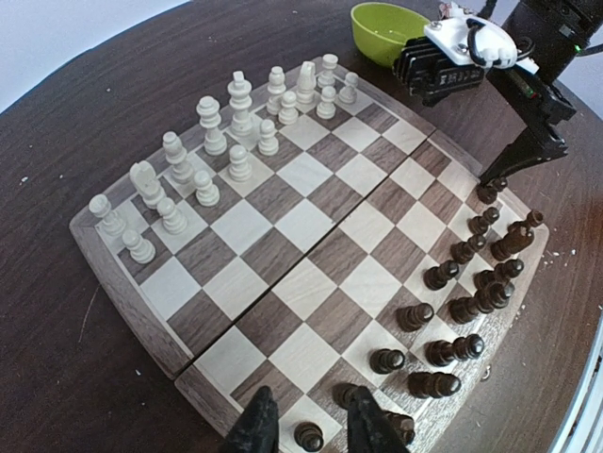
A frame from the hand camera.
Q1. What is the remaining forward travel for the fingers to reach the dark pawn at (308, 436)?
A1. 0.024 metres more.

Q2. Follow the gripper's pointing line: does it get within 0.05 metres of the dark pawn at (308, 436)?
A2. Nope.

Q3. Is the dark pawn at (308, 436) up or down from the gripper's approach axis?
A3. You'd move down.

